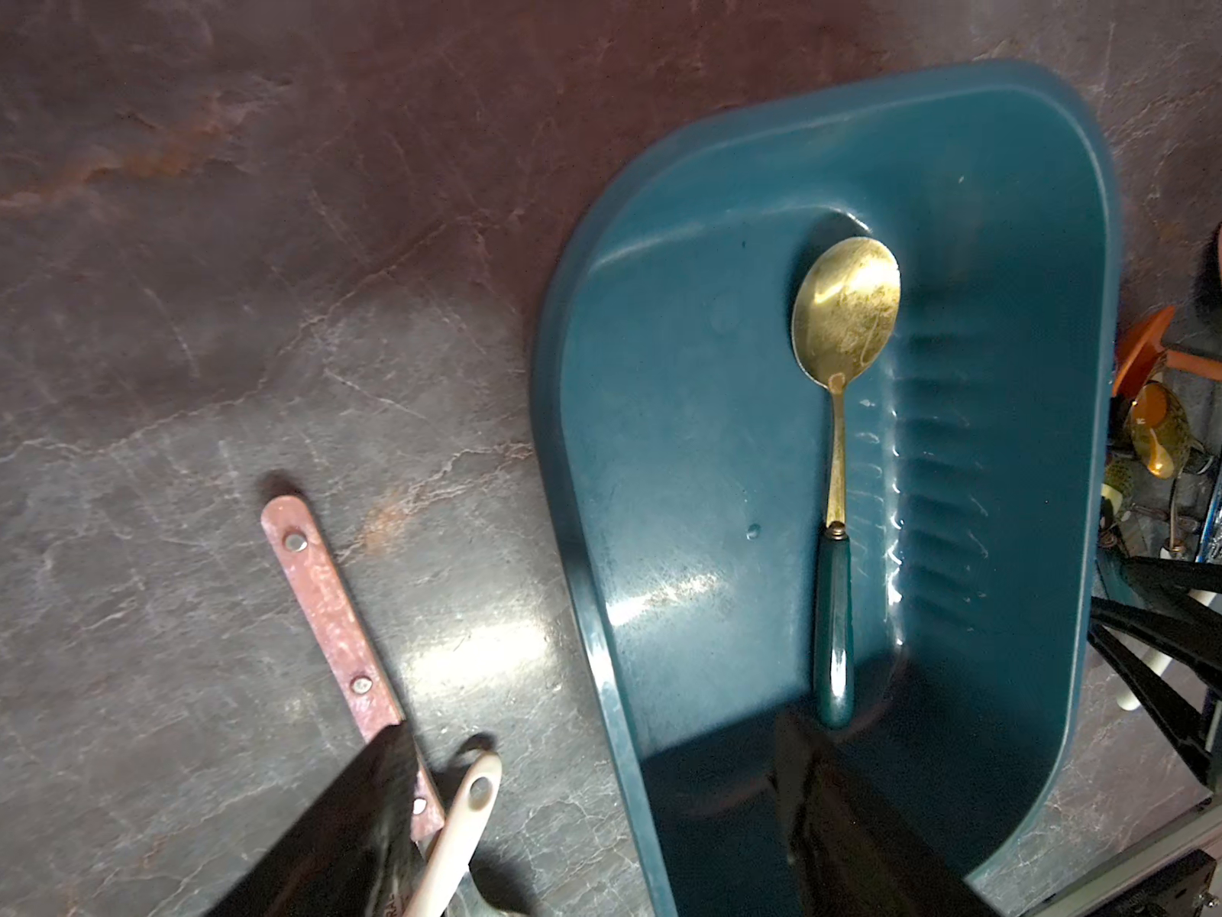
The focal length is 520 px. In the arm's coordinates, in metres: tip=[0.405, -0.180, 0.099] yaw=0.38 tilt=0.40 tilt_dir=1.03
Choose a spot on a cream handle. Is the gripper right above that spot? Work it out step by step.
Cream handle: pixel (473, 804)
Spot straight below the gripper: (516, 559)
Gap right in the picture ≈ -0.019 m
Gap up in the picture ≈ -0.077 m
Picture right, in the arm's axes = (cos(yaw), sin(yaw)) = (cos(0.38), sin(0.38)) = (0.929, 0.371)
Picture up, in the arm's axes = (-sin(yaw), cos(yaw)) = (-0.371, 0.929)
Move = gap right × picture right + gap up × picture up = -0.019 × (0.929, 0.371) + (-0.077) × (-0.371, 0.929) = (0.011, -0.079) m
Target = tip + move = (0.405, -0.180) + (0.011, -0.079) = (0.416, -0.259) m
Distance to move = √(0.011² + (-0.079)²) = 0.080 m
Lined up (within 0.02 m)? 0.080 ≥ 0.02, so no
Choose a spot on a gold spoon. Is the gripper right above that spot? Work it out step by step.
Gold spoon: pixel (845, 310)
Spot straight below the gripper: (516, 559)
Gap right in the picture ≈ 0.117 m
Gap up in the picture ≈ 0.076 m
Picture right, in the arm's axes = (cos(yaw), sin(yaw)) = (cos(0.38), sin(0.38)) = (0.929, 0.371)
Picture up, in the arm's axes = (-sin(yaw), cos(yaw)) = (-0.371, 0.929)
Move = gap right × picture right + gap up × picture up = 0.117 × (0.929, 0.371) + 0.076 × (-0.371, 0.929) = (0.080, 0.114) m
Target = tip + move = (0.405, -0.180) + (0.080, 0.114) = (0.485, -0.066) m
Distance to move = √(0.080² + 0.114²) = 0.139 m
Lined up (within 0.02 m)? 0.139 ≥ 0.02, so no
